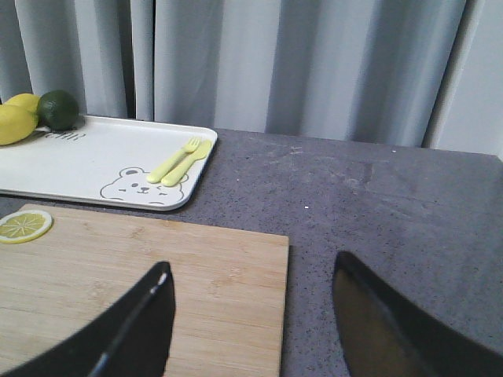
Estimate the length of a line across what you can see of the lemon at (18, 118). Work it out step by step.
True size ≈ 5.4 cm
Endpoints: (18, 107), (18, 140)
Size in pixels = 140 - 107 = 33 px
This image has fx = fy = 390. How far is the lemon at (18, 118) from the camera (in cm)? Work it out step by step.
Distance from the camera = focal length · true size / size in pixels = 390 · 5.4 / 33 = 63.8 cm
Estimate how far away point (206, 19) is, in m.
0.714
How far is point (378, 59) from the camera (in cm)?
68.7
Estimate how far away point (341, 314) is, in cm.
10.6
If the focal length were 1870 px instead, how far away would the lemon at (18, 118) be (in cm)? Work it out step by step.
Distance from the camera = focal length · true size / size in pixels = 1870 · 5.4 / 33 = 306.0 cm
